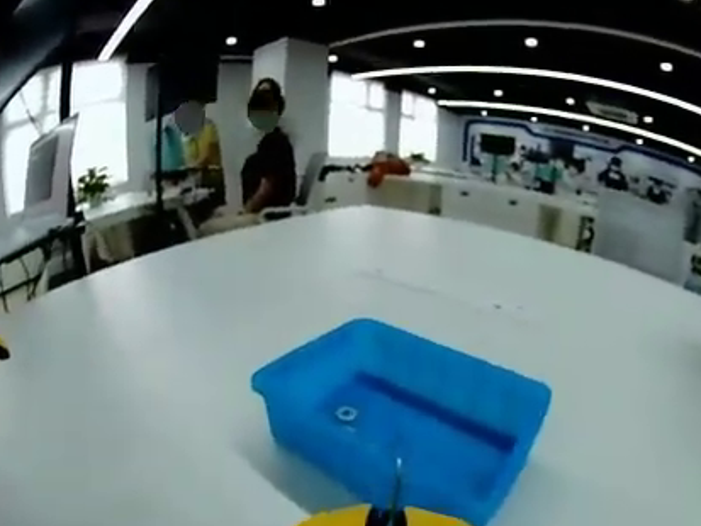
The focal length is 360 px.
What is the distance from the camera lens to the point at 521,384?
0.210 metres

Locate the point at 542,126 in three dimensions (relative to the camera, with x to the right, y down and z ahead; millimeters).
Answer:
(3038, -2419, 5043)

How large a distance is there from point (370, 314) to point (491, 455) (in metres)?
0.239

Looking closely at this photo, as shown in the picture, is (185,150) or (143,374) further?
(185,150)

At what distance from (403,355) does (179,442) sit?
7.34 inches

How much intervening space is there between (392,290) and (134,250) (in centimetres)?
259.8

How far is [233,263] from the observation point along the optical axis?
620 mm

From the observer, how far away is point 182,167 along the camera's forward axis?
5.394 ft

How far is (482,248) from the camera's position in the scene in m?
0.752

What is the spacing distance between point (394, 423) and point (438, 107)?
21.105ft

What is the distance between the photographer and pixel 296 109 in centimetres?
394.7

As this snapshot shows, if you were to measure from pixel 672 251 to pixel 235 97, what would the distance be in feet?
15.978

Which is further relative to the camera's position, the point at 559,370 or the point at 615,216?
the point at 615,216

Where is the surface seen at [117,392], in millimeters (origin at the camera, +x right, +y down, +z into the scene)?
(-220, 107, 267)

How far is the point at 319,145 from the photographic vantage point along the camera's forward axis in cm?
440.7

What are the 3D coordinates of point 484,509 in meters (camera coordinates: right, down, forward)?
(0.057, 0.105, 0.120)

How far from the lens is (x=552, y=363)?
31.9cm

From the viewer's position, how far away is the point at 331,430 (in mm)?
177

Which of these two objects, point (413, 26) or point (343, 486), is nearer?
point (343, 486)

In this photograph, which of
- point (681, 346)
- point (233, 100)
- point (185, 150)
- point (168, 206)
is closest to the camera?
point (681, 346)

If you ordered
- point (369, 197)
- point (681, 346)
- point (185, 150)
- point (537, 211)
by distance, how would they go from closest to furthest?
point (681, 346)
point (185, 150)
point (537, 211)
point (369, 197)

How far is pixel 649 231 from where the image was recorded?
113.3 cm

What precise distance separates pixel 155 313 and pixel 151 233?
217.3 centimetres
